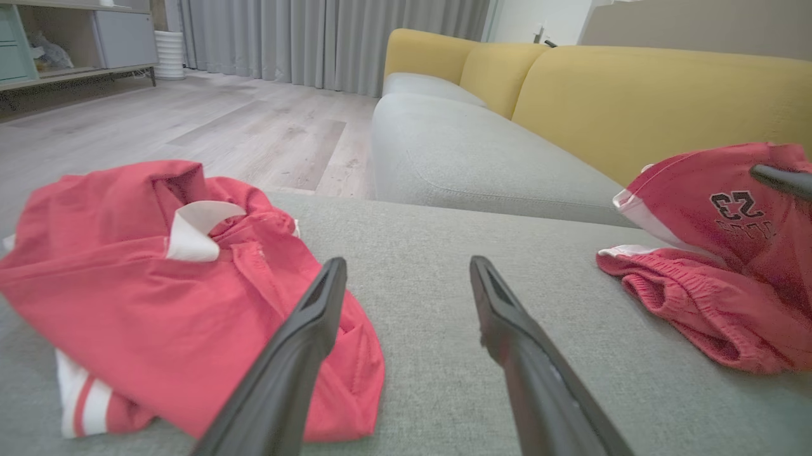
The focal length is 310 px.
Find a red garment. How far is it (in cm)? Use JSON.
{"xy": [165, 322], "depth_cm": 15.1}
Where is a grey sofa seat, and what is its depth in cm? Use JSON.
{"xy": [458, 159], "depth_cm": 64.4}
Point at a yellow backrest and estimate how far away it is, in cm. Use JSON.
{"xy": [632, 105], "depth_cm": 81.3}
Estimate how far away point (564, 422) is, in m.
0.06
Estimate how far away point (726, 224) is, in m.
0.25
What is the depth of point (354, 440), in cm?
14.6
